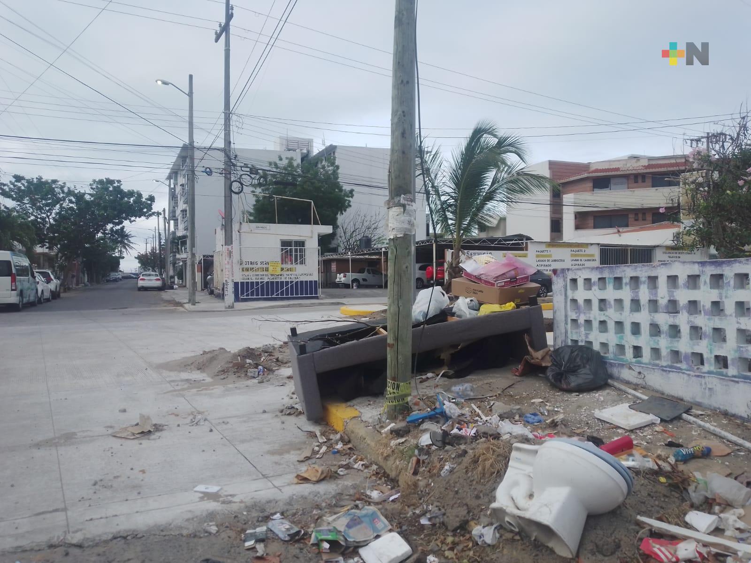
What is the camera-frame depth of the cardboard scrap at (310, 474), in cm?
460.2
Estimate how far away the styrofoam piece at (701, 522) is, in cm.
316.2
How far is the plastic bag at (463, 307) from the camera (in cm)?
699.2
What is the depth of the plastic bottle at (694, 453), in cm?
388.5
